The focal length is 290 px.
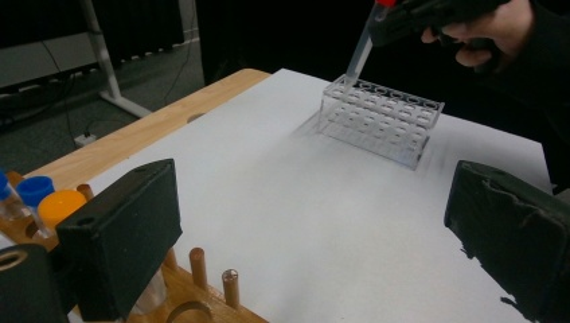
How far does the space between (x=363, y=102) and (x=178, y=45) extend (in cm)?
252.3

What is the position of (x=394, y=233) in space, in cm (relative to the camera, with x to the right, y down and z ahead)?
(11.8, 7.7, 31.4)

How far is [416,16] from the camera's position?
287 mm

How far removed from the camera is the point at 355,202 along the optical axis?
1.134 ft

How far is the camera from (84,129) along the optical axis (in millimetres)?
1467

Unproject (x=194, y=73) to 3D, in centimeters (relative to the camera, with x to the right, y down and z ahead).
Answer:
(-65.9, -64.4, 211.5)

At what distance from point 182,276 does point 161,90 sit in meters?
1.92

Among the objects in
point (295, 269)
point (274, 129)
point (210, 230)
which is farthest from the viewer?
point (274, 129)

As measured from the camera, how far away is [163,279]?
0.17 m

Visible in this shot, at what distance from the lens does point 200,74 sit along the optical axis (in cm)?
210.8

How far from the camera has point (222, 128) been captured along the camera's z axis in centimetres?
44.9

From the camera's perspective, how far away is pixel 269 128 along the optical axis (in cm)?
45.9

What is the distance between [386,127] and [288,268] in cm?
23.4

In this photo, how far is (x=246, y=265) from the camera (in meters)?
0.27

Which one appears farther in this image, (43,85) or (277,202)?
(43,85)

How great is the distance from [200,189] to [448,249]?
0.28 m

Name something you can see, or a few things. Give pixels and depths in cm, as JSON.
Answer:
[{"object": "orange cap", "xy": [61, 205], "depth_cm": 15.1}, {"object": "tube", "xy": [359, 57], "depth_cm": 33.8}, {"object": "blue cap", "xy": [35, 190], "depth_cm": 16.4}]

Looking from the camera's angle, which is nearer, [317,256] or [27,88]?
[317,256]
